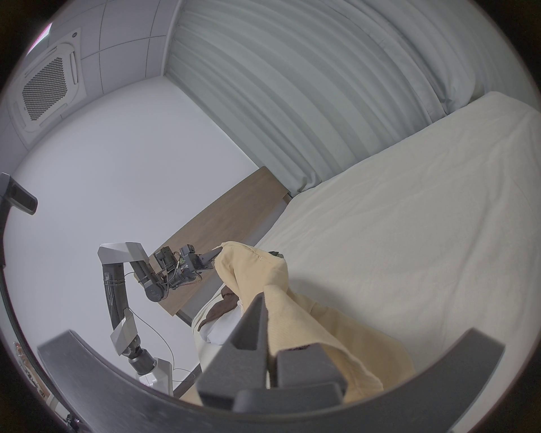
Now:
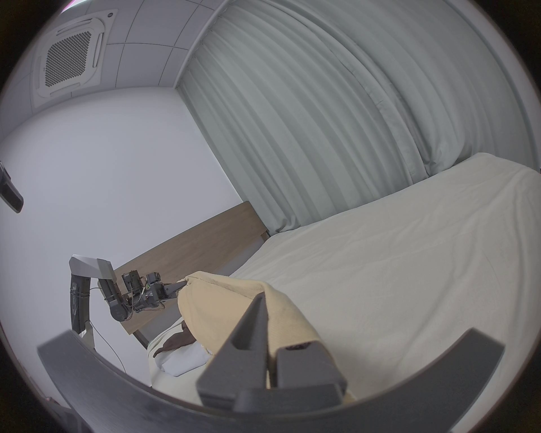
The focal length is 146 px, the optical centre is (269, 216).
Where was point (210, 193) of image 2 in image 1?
[225, 166]
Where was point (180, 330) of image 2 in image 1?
[220, 298]
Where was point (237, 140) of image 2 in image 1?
[240, 107]
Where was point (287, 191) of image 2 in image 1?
[302, 148]
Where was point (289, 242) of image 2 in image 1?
[313, 198]
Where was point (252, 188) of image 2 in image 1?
[266, 152]
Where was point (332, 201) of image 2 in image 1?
[351, 151]
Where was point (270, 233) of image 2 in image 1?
[292, 194]
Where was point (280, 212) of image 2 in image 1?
[299, 171]
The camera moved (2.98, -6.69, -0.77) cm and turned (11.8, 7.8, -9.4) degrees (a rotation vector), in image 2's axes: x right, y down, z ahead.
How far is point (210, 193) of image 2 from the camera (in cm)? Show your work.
Match in image 1: (225, 166)
Lens distortion: small
Without the rotation = (225, 166) rotated by (-11.8, -7.8, 9.4) degrees = (212, 188)
Disparity in y = 188 − 193 = -5 px, too small to triangulate
Depth ≈ 139.3 cm
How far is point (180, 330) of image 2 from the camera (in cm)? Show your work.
Match in image 1: (220, 298)
Lens distortion: too large to triangulate
Depth ≈ 54.9 cm
